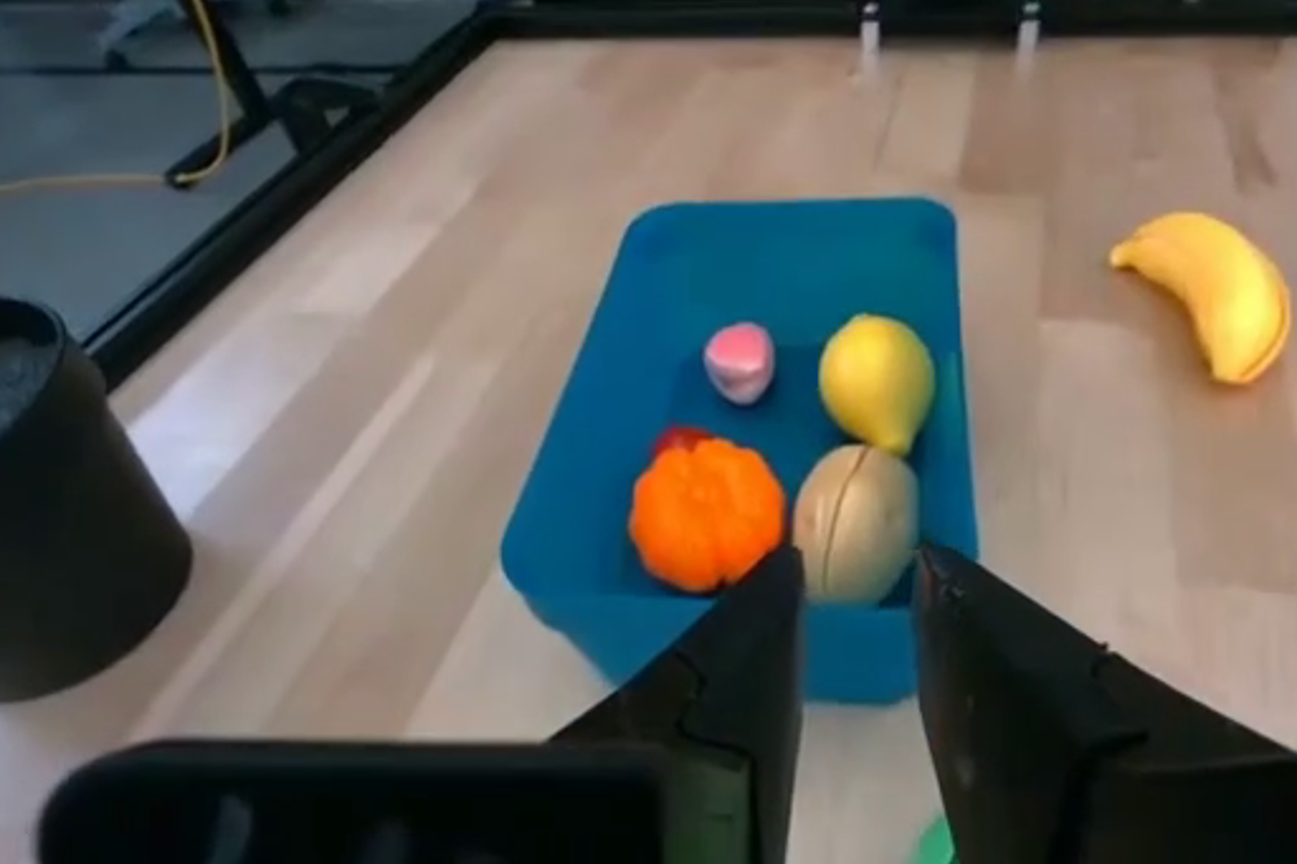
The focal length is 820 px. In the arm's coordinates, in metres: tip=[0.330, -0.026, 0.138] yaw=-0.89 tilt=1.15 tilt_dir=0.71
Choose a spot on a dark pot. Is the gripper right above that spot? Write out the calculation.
Dark pot: pixel (39, 490)
Spot straight below the gripper: below the image
Error right in the image ≈ -0.231 m
Error up in the image ≈ 0.098 m
Image right, in the arm's axes = (cos(yaw), sin(yaw)) = (cos(-0.89), sin(-0.89)) = (0.629, -0.777)
Image up, in the arm's axes = (-sin(yaw), cos(yaw)) = (0.777, 0.629)
Move = error right × image right + error up × image up = -0.231 × (0.629, -0.777) + 0.098 × (0.777, 0.629) = (-0.069, 0.241) m
New position = tip + move = (0.330, -0.026) + (-0.069, 0.241) = (0.261, 0.215) m
Length of the move = √((-0.069)² + 0.241²) = 0.251 m
Lined up (within 0.02 m)? 0.251 ≥ 0.02, so no
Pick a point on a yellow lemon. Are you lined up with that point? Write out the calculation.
Yellow lemon: pixel (877, 383)
Spot straight below the gripper: below the image
Error right in the image ≈ 0.023 m
Error up in the image ≈ 0.160 m
Image right, in the arm's axes = (cos(yaw), sin(yaw)) = (cos(-0.89), sin(-0.89)) = (0.629, -0.777)
Image up, in the arm's axes = (-sin(yaw), cos(yaw)) = (0.777, 0.629)
Move = error right × image right + error up × image up = 0.023 × (0.629, -0.777) + 0.160 × (0.777, 0.629) = (0.139, 0.083) m
New position = tip + move = (0.330, -0.026) + (0.139, 0.083) = (0.469, 0.057) m
Length of the move = √(0.139² + 0.083²) = 0.162 m
Lined up (within 0.02 m)? 0.162 ≥ 0.02, so no
